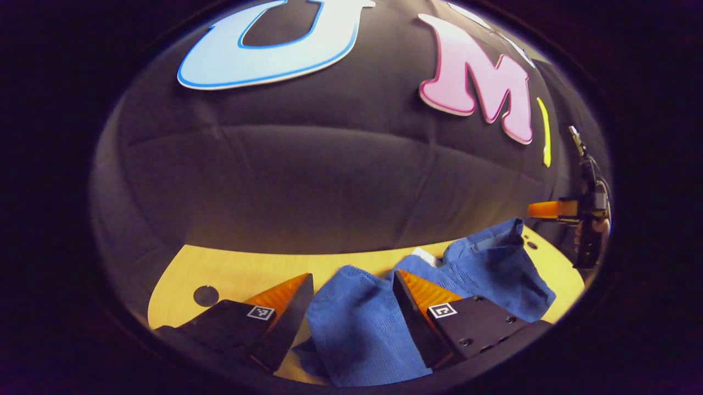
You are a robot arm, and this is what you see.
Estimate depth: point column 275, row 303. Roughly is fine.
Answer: ~0.08 metres
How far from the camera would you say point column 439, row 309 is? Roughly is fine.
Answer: ~0.07 metres
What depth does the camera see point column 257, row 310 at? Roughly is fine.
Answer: ~0.07 metres
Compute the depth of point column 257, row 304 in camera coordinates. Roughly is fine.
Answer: ~0.08 metres
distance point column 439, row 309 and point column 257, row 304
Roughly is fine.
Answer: ~0.10 metres
